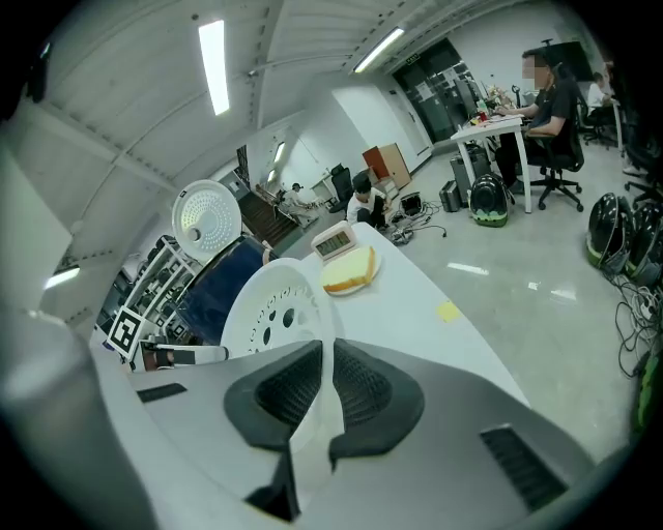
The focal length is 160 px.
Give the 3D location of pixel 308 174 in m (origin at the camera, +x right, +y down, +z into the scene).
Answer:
(-0.636, -2.667, 4.361)

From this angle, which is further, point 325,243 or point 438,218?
point 438,218

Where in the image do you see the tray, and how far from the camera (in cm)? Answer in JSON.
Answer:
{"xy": [275, 306], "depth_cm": 19.6}

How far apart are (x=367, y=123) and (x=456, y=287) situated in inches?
128.41

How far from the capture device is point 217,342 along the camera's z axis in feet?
0.861

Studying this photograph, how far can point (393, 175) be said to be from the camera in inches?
105.00

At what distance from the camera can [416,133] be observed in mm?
2952

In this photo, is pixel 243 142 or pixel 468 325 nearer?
pixel 468 325

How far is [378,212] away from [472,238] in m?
0.997

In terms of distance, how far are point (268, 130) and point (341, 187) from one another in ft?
7.014

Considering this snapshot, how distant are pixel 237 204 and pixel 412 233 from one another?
5.359 ft

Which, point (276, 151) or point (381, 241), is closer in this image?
point (381, 241)

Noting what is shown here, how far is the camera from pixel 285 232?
15.422ft

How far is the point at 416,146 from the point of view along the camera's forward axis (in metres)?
3.014

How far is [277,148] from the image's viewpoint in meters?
3.898

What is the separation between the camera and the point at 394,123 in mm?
2640

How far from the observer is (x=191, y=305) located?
23.4 cm

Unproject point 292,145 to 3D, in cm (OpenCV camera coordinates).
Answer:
(-106.2, -340.6, 388.0)
